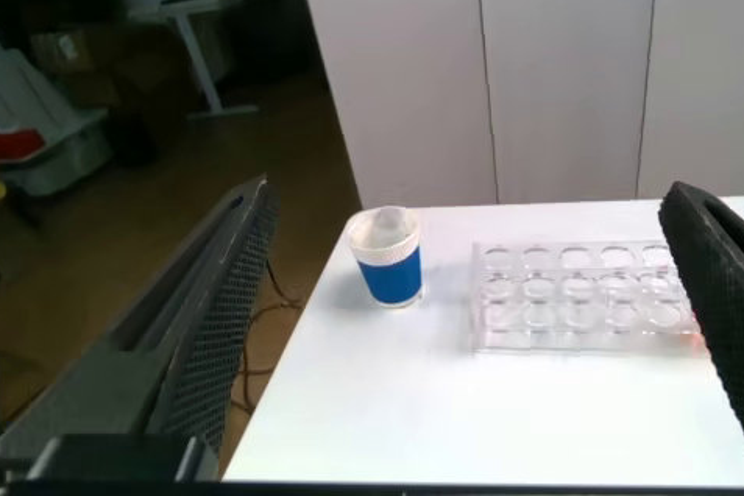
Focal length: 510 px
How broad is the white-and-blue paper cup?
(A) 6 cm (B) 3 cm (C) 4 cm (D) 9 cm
(A)
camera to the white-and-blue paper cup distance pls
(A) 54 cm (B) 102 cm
(A)
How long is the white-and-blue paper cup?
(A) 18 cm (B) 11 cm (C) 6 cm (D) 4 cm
(B)
